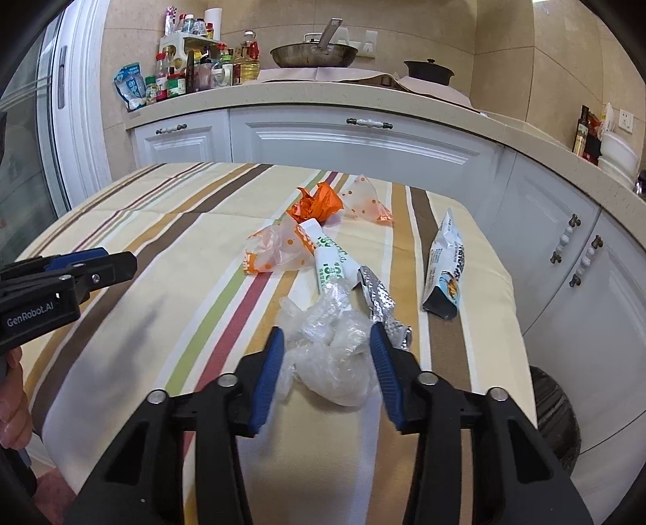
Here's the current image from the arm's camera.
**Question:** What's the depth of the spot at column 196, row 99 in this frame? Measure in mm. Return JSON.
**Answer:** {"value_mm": 501}

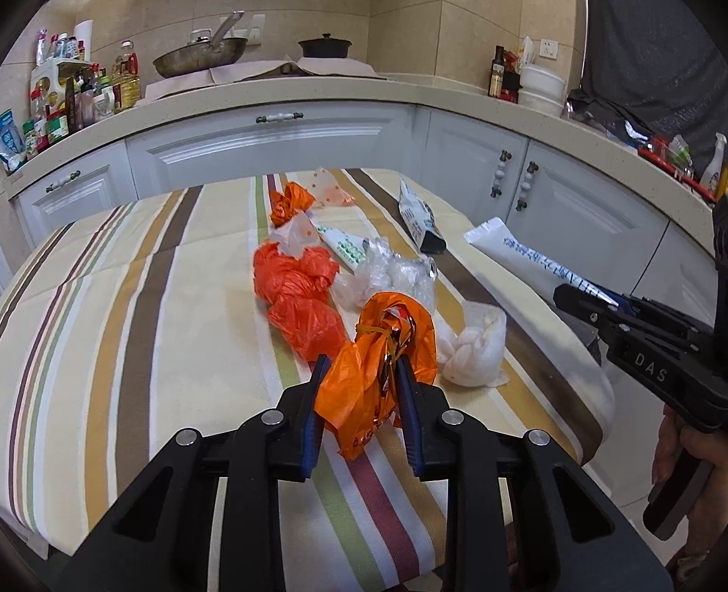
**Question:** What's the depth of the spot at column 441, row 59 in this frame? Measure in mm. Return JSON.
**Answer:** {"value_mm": 690}

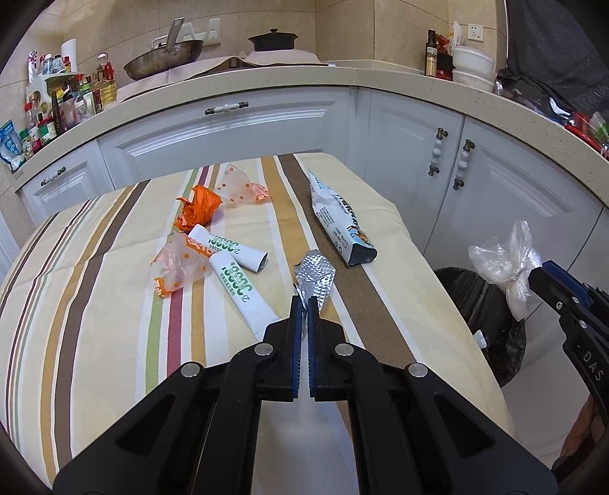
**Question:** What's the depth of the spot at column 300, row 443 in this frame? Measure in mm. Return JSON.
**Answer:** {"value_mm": 99}

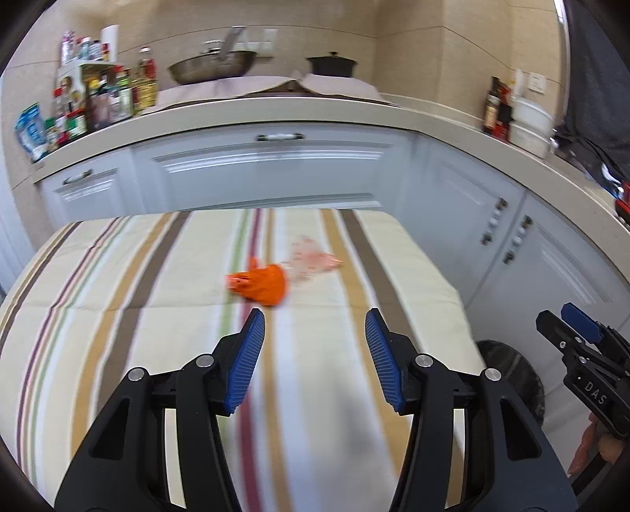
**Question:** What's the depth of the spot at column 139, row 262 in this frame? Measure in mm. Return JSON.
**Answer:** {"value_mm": 273}

